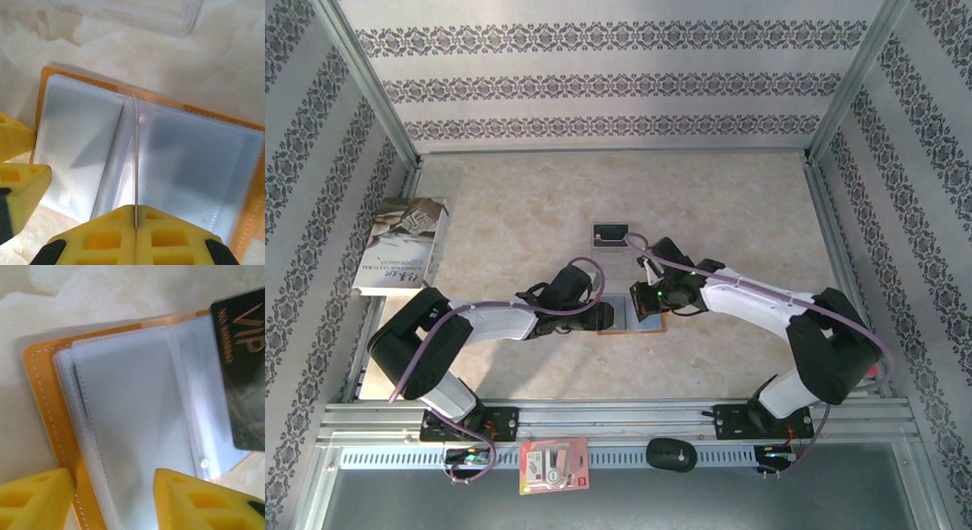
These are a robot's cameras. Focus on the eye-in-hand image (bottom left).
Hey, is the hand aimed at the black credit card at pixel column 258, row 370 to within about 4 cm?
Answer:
No
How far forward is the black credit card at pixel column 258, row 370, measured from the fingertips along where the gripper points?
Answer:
2.8 cm
